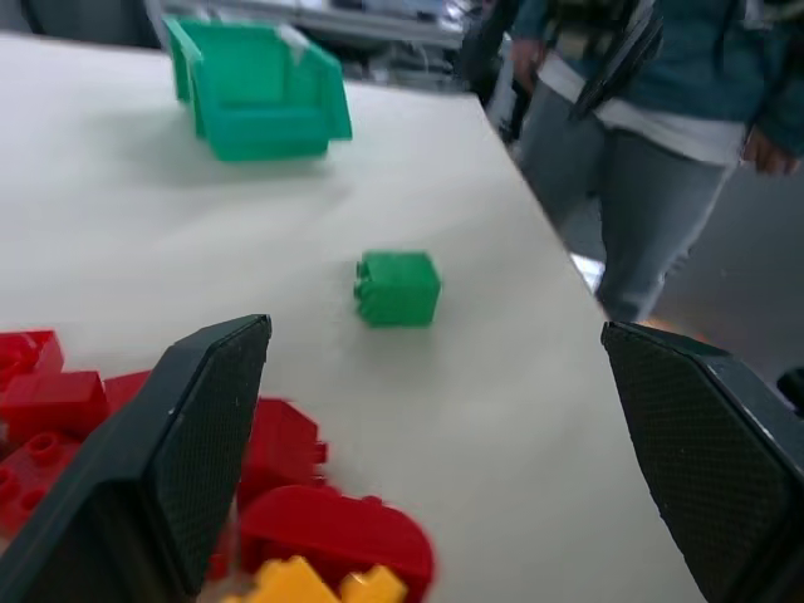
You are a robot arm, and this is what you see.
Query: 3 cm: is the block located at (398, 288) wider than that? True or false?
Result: true
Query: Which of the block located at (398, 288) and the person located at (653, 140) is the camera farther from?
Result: the person
